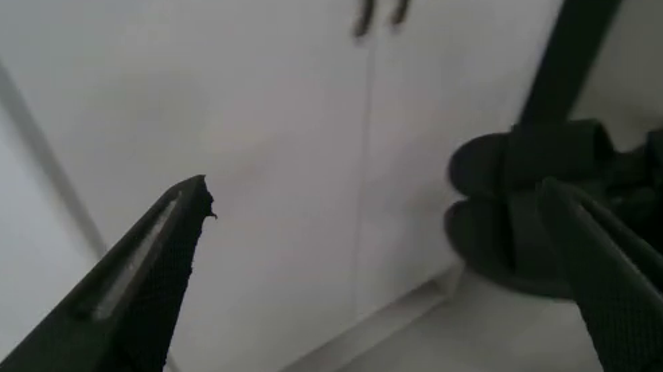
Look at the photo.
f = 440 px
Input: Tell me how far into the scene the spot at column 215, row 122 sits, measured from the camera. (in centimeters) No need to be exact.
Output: 25 centimeters.
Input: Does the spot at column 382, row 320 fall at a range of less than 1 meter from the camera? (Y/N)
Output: Y
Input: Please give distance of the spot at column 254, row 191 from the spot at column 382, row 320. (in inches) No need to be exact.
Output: I get 17 inches.
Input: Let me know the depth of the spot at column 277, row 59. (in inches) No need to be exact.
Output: Its depth is about 10 inches.
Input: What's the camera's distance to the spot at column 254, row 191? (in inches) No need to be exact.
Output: That's 12 inches.
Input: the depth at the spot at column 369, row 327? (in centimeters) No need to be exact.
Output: Its depth is about 64 centimeters.
